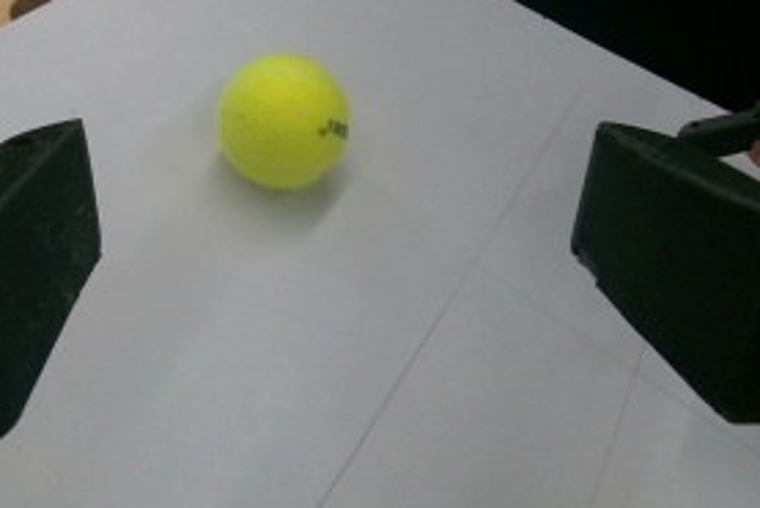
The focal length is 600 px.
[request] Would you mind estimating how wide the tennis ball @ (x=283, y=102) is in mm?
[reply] Roughly 62 millimeters
